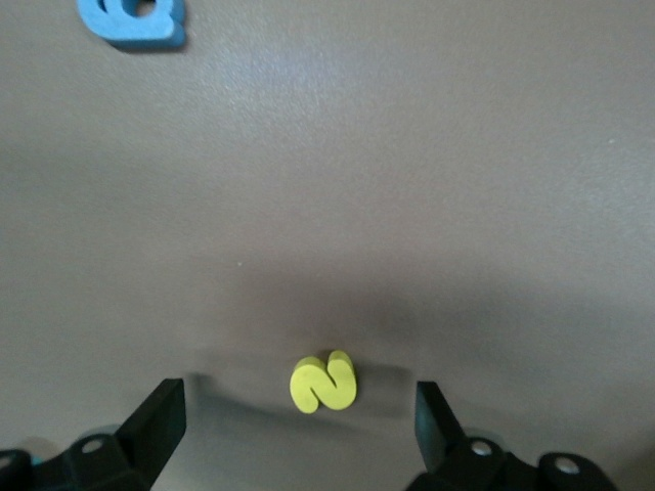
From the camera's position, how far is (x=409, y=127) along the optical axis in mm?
143

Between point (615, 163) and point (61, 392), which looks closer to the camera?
point (615, 163)

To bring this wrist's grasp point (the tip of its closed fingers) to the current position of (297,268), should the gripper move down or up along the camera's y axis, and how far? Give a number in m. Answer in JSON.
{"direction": "up", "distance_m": 0.052}

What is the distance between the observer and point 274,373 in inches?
6.20

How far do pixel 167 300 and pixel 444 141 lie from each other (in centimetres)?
12.2

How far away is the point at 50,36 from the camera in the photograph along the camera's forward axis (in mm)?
144

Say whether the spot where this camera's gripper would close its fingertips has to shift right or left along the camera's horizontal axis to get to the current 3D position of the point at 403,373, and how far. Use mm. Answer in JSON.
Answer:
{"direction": "right", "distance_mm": 40}

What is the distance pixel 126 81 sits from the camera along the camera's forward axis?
5.71 inches

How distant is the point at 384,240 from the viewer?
0.489 ft

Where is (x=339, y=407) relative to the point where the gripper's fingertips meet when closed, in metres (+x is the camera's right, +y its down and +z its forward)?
(0.014, 0.001, -0.013)

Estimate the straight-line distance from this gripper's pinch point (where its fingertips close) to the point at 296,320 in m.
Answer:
0.03

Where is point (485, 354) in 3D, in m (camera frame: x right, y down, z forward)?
(0.060, 0.042, 0.153)

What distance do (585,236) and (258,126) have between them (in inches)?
5.04

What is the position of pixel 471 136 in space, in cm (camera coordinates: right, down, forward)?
(5.1, -4.0, 14.3)

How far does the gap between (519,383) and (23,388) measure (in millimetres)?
202

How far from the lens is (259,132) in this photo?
0.478ft

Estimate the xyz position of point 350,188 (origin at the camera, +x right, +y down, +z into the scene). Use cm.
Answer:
(0.8, -2.2, 14.7)

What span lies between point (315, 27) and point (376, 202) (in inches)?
2.60

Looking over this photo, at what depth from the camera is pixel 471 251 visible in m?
0.15

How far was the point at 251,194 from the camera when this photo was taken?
0.488 ft

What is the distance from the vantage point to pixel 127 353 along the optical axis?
0.16m

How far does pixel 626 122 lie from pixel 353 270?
0.365 feet
